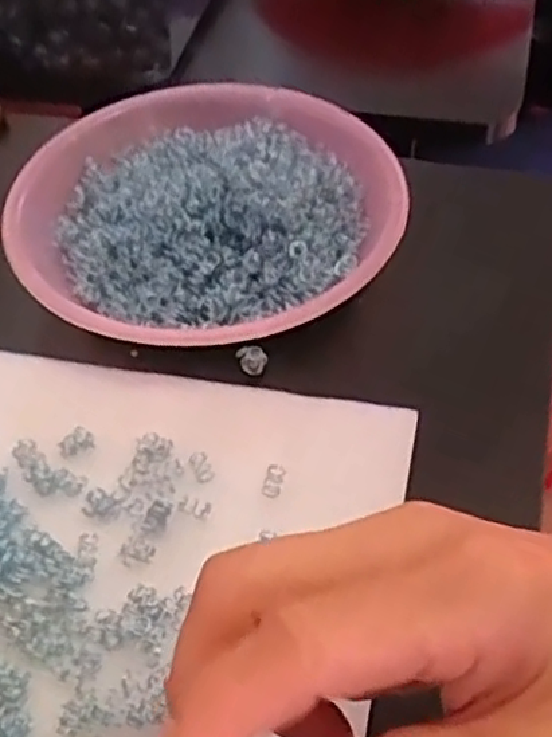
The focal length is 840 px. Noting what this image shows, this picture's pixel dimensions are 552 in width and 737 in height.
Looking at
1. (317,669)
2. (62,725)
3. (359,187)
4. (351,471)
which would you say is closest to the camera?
(317,669)

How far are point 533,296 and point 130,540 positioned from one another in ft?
0.934

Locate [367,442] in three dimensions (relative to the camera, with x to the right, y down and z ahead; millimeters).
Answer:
(38, 31, 351)

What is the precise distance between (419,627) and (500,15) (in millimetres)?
573

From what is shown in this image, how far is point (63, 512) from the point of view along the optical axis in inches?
12.99

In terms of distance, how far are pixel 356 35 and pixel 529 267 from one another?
0.245m

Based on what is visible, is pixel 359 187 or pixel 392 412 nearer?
pixel 392 412

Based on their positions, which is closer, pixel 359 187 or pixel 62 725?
pixel 62 725

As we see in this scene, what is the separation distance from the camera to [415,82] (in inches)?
23.66

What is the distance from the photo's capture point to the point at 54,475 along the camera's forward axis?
343 millimetres

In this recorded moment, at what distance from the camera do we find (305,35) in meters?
0.634

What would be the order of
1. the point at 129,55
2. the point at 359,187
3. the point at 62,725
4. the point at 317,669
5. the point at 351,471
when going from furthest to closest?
the point at 129,55 > the point at 359,187 > the point at 351,471 > the point at 62,725 > the point at 317,669

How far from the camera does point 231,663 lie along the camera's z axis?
0.574 ft

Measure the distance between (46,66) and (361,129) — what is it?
9.55 inches

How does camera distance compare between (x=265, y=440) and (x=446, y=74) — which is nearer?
(x=265, y=440)

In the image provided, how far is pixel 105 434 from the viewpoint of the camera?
0.355 m

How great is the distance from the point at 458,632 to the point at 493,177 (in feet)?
1.167

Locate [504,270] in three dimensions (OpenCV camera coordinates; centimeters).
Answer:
(12.9, -5.4, 48.5)

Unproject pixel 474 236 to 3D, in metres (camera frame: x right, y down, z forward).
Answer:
(0.110, -0.072, 0.478)

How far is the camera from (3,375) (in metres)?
0.382

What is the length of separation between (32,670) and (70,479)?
81mm

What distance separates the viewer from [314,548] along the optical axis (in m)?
0.192

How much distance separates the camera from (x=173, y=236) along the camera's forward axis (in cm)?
40.7
